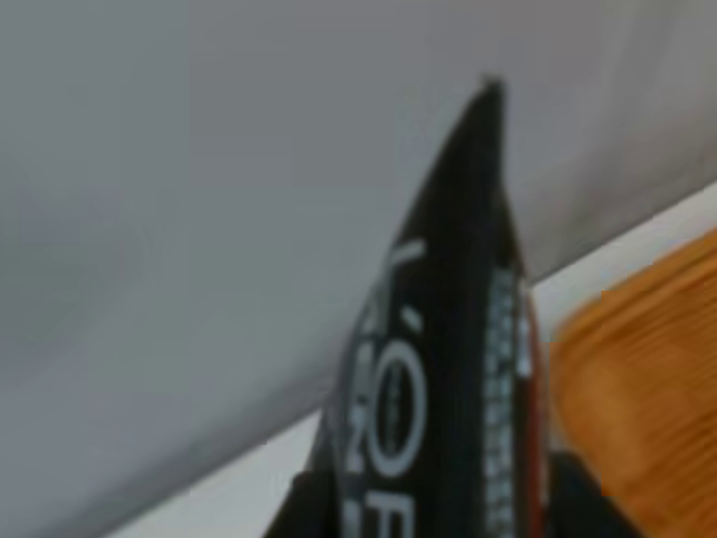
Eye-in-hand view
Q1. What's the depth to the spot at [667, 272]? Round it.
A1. 40 cm

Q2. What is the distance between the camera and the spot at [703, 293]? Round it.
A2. 41 cm

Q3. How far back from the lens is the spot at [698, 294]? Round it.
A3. 41 cm

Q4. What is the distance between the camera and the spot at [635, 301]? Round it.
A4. 40 cm

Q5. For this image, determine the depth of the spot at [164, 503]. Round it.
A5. 39 cm

